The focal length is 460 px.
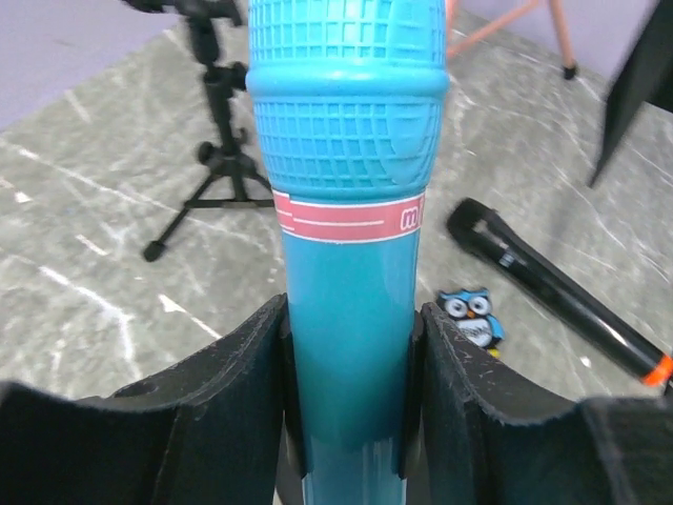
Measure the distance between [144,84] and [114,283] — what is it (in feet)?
0.867

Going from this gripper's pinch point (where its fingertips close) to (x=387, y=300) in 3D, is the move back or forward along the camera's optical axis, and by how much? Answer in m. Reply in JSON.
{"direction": "back", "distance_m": 0.041}

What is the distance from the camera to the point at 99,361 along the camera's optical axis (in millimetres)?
394

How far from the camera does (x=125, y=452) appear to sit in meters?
0.053

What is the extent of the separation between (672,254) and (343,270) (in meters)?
0.521

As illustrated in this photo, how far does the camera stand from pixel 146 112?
53.9 centimetres

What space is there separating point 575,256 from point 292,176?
452 millimetres

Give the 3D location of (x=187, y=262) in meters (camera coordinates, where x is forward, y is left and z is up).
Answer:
(0.444, 0.139, -0.009)

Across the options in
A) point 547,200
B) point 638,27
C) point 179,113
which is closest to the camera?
point 547,200

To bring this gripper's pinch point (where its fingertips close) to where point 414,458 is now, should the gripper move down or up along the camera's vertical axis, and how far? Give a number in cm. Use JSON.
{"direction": "down", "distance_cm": 4.3}

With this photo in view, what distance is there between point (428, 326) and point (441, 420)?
2.9 cm

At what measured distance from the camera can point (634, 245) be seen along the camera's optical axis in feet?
1.552

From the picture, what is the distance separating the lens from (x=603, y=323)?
0.392 meters

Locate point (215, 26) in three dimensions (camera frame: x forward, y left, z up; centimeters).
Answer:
(30.4, 7.9, 14.7)

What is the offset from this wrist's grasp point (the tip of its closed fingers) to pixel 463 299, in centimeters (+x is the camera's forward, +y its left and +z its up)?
(26.4, -11.0, -2.5)

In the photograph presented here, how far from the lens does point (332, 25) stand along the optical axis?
8.3cm

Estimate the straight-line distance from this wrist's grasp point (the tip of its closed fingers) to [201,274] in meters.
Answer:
0.318

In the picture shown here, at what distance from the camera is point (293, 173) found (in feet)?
0.317

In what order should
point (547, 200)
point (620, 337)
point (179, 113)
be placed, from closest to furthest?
point (620, 337) < point (547, 200) < point (179, 113)

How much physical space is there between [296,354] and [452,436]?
0.164 ft

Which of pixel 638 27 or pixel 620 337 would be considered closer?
pixel 620 337

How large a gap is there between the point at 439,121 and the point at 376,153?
1.8 centimetres

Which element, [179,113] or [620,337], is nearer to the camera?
[620,337]

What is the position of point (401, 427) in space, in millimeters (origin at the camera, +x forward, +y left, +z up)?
(126, -18, -49)

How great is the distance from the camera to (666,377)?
372 mm

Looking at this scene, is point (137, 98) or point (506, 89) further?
point (506, 89)

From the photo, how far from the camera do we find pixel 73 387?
0.383 m
